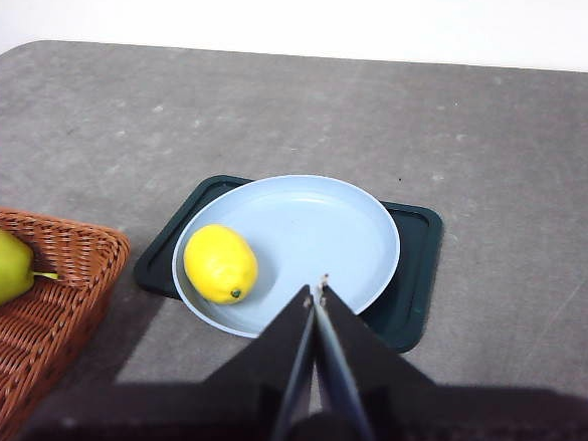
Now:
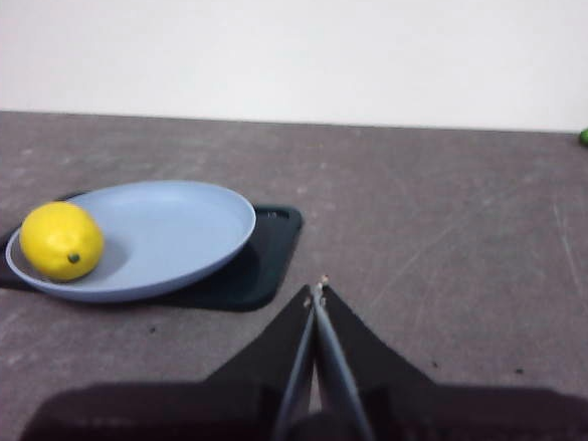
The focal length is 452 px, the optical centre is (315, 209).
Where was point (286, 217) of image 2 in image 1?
[426, 224]
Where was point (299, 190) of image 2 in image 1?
[435, 177]
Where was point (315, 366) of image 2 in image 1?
on the gripper
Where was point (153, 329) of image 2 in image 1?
hidden
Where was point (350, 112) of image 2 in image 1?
[490, 51]
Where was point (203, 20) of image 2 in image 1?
out of view
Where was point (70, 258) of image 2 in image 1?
[233, 294]
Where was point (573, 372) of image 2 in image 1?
out of view
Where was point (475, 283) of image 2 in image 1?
out of view
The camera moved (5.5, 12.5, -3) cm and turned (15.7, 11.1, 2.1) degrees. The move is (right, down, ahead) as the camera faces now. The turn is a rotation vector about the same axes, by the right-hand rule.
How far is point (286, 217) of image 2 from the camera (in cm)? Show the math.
Match in image 1: (426, 224)
Lens distortion: small
Corrected for the turn = (426, 224) rotated by (-15.7, -11.1, -2.1) degrees = (342, 348)
Shift in y = 348 − 217 = 131 px
Pixels from centre = 348 − 209 = 139 px
Depth = (focal length × move down − pixels from centre × move ahead) ÷ shift = (452 × 12.5 − 139 × (-3)) ÷ 131 = (5650 − (-417)) ÷ 131 = 6067 ÷ 131 = 46.3 cm
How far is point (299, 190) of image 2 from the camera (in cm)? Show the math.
Match in image 1: (435, 177)
Lens distortion: small
Corrected for the turn = (435, 177) rotated by (-15.7, -11.1, -2.1) degrees = (347, 299)
Shift in y = 299 − 190 = 109 px
Pixels from centre = 299 − 209 = 90 px
Depth = (focal length × move down − pixels from centre × move ahead) ÷ shift = (452 × 12.5 − 90 × (-3)) ÷ 109 = (5650 − (-270)) ÷ 109 = 5920 ÷ 109 = 54.3 cm
